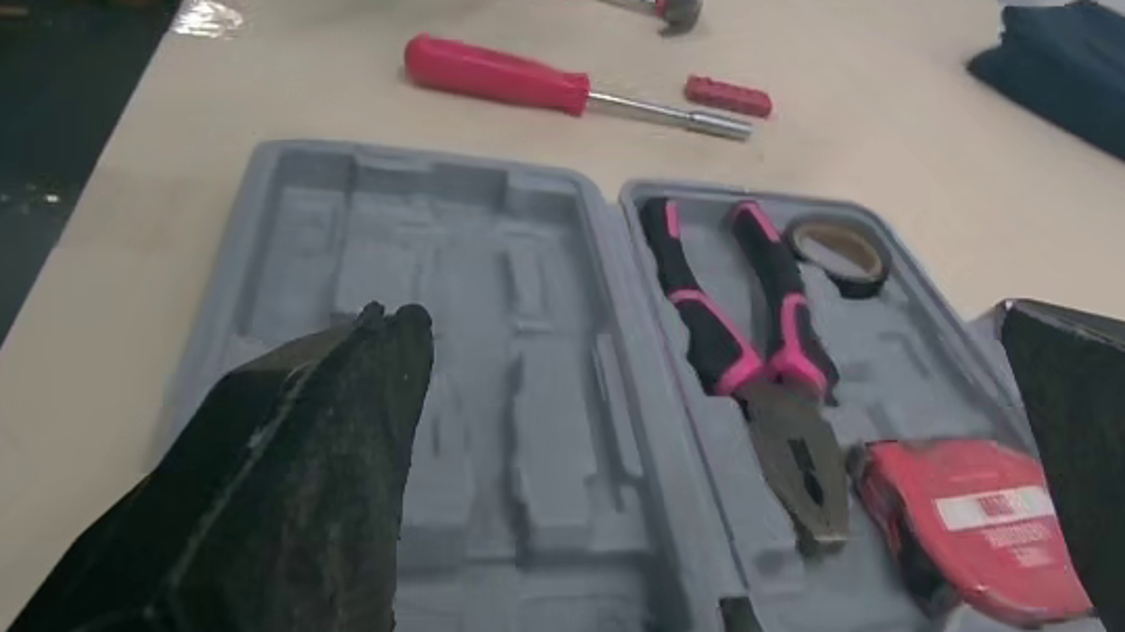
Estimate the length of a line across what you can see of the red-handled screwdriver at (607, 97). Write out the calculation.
Actual size ≈ 17.3 cm
Edge pixels: (406, 57), (750, 126)
Size in the image = √((750 - 406)² + (126 - 57)²) = 351 px
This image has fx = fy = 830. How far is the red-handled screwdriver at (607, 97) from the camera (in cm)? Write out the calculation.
Distance = focal length · actual size / size in the image = 830 · 17.3 / 351 = 40.9 cm
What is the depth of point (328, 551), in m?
0.067
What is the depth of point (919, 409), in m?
0.262
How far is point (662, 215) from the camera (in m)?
0.311
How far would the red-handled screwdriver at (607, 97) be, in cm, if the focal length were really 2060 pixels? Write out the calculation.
Distance = focal length · actual size / size in the image = 2060 · 17.3 / 351 = 101.5 cm
